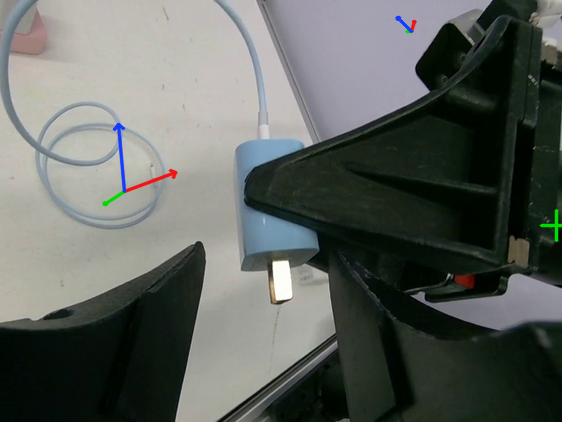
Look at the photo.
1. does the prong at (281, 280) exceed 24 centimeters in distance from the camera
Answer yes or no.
No.
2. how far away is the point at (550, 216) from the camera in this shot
11.3 centimeters.
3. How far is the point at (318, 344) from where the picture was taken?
49.2 centimeters.
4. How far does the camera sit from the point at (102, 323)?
6.8 centimeters.
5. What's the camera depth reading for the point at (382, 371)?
7.1 centimeters.
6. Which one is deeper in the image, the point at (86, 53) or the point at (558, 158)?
The point at (86, 53).
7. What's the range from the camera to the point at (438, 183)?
11.0 centimeters.
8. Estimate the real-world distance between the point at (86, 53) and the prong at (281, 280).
40.8 centimeters.
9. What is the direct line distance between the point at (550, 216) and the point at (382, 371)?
8.7 centimeters.
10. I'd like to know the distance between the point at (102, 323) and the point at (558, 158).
15.0 centimeters.
